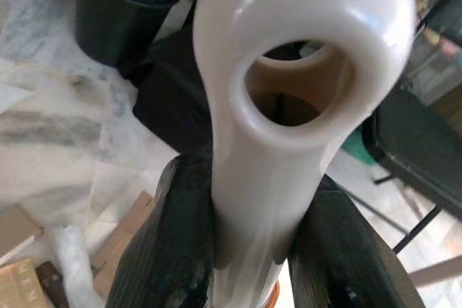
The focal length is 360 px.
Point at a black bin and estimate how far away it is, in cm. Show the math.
Pixel: (119, 23)
Edges: (76, 4), (165, 17)
Size in pixels = √((165 - 76)² + (17 - 4)²) = 90 px
Physical size ≈ 23.0 cm
Distance = focal length × physical size / size in pixels = 360 × 23.0 / 90 = 92.0 cm
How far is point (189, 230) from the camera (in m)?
0.067
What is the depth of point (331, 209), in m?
0.074
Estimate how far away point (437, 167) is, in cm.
89.2
